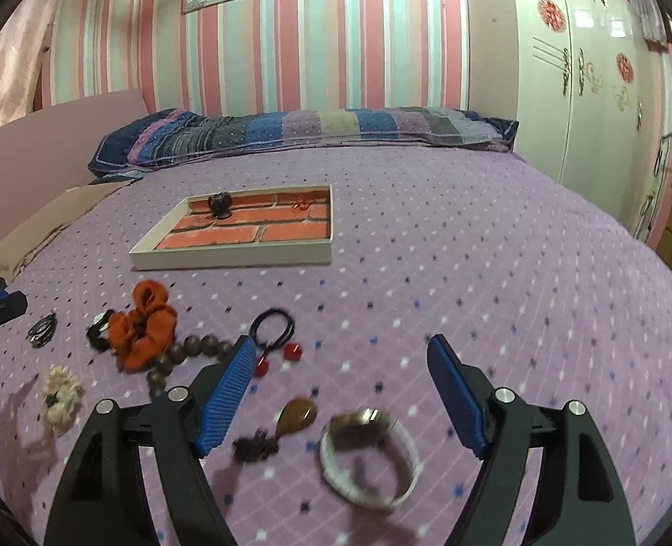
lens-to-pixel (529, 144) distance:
42.5 inches
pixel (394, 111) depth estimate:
47.5 inches
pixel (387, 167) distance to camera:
30.4 inches
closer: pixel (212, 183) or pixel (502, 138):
pixel (212, 183)
